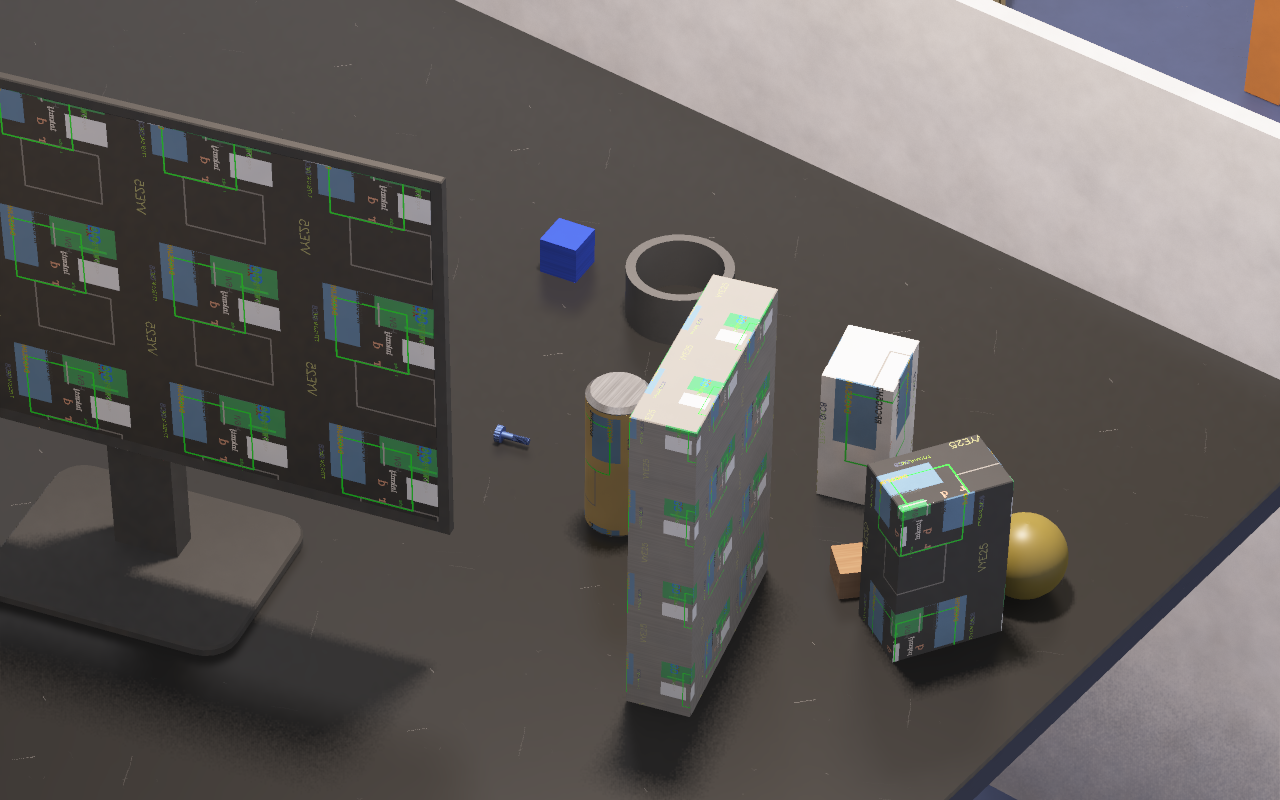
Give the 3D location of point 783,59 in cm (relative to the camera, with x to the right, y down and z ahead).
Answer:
(13.4, -31.7, 399.5)

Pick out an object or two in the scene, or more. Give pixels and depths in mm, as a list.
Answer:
- bolt (503, 434): 3531 mm
- box (700, 493): 3155 mm

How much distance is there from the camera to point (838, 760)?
3.25m

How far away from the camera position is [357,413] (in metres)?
3.22

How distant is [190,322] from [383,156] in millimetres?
647

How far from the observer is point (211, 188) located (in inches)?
123.68

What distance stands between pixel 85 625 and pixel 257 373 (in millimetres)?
272

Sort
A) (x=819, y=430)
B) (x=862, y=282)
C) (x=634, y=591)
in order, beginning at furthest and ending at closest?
1. (x=862, y=282)
2. (x=819, y=430)
3. (x=634, y=591)

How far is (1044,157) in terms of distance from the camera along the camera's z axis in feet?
12.61

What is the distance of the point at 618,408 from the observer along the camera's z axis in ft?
11.03

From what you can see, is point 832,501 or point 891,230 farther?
point 891,230

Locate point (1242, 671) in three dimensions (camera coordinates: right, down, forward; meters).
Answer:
(0.564, 0.254, 4.015)

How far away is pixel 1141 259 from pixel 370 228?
0.97 m

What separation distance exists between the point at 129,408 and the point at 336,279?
25.3 cm

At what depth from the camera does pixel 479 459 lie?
3520 millimetres

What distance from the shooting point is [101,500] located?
3.46 metres

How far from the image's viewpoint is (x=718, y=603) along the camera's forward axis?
3286mm

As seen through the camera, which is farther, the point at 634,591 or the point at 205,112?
the point at 205,112
